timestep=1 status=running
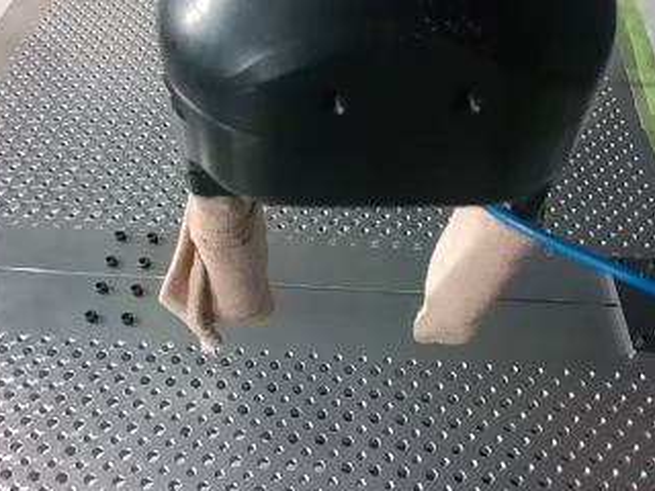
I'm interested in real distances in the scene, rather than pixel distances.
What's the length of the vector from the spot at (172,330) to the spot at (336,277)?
Roughly 148 mm
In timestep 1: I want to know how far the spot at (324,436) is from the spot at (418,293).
Roughly 155 mm
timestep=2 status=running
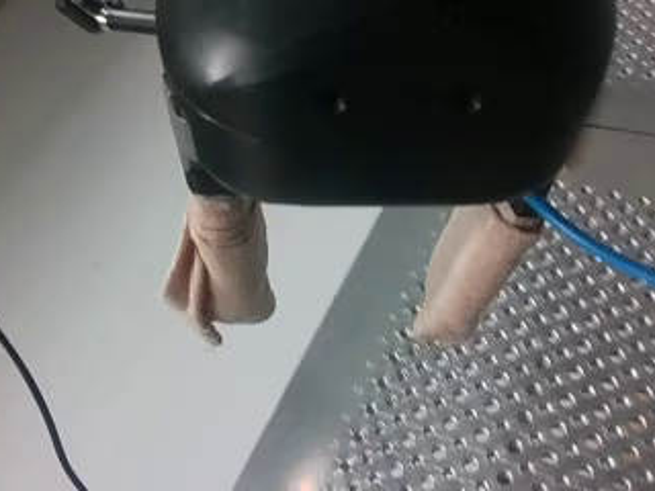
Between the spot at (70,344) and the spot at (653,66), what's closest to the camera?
The spot at (653,66)
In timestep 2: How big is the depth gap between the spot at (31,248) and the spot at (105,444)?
Roughly 356 mm
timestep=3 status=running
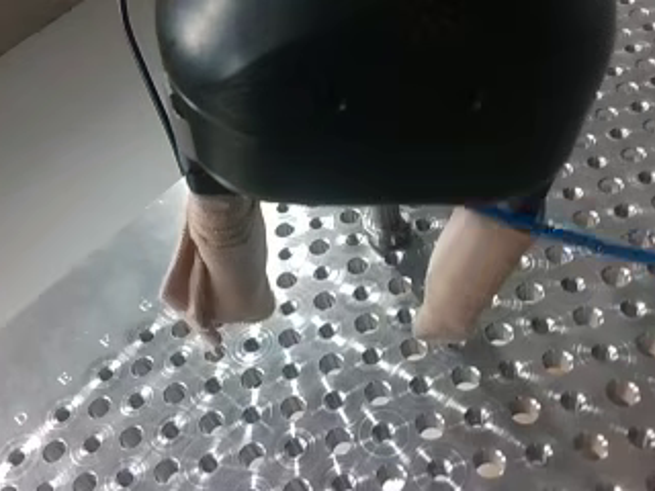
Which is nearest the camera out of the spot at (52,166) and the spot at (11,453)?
The spot at (11,453)
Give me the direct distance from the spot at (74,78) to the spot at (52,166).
Roughly 448 mm
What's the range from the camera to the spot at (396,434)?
Roughly 189 mm
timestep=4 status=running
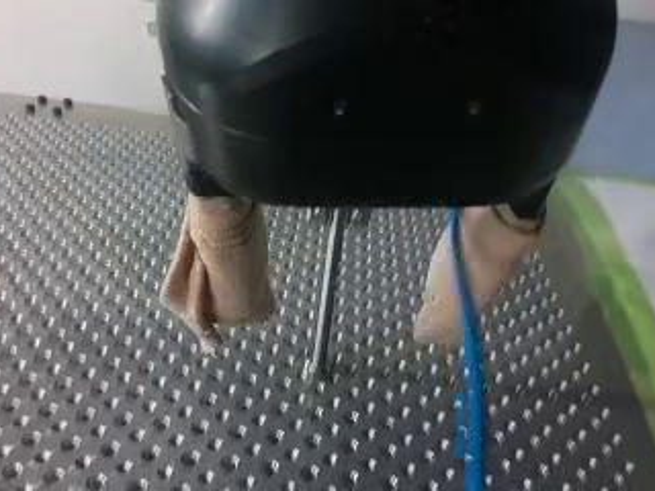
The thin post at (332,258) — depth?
Roughly 332 mm
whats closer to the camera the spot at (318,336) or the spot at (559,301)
The spot at (318,336)
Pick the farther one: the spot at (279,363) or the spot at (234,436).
The spot at (279,363)
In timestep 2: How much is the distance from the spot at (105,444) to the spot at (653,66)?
Roughly 1112 mm
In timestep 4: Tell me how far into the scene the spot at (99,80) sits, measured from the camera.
Roughly 1117 mm
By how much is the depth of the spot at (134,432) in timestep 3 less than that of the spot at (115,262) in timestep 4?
238 mm
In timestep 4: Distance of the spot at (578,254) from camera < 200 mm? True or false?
False
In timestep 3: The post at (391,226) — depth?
Roughly 238 mm
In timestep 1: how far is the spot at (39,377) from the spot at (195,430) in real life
Roughly 134 mm
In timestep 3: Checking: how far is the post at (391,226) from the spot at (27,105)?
Roughly 1934 mm
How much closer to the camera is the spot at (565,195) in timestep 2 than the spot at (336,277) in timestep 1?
76 mm
